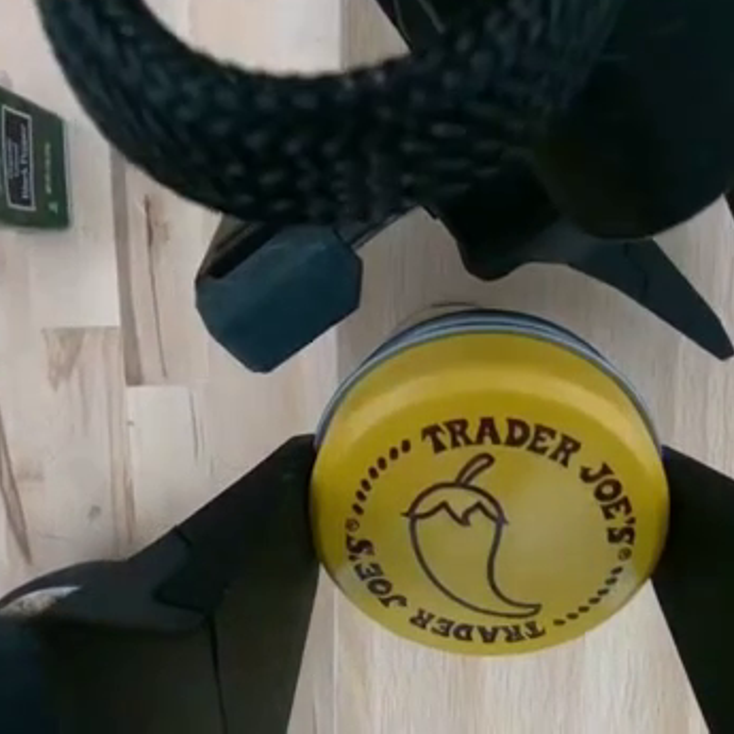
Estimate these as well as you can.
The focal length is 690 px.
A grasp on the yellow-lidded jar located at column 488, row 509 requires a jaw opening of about 4.6cm.
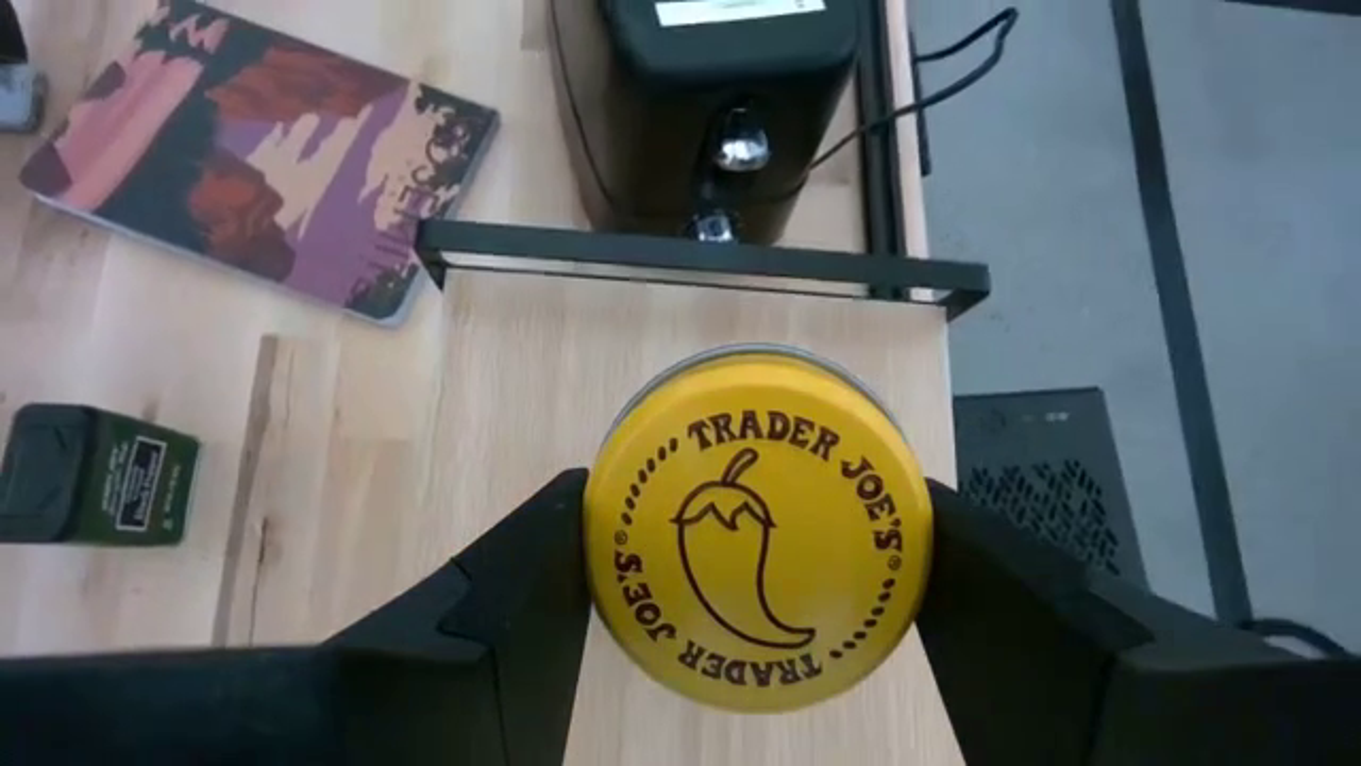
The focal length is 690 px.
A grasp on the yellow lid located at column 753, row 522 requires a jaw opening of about 4.5cm.
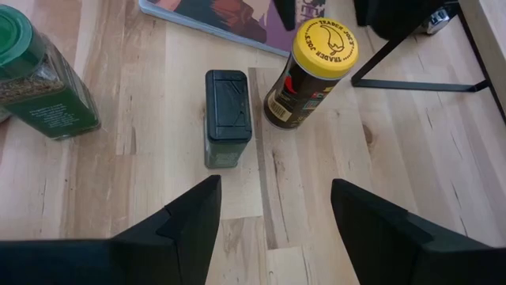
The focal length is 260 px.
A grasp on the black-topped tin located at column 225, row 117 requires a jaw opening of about 3.3cm.
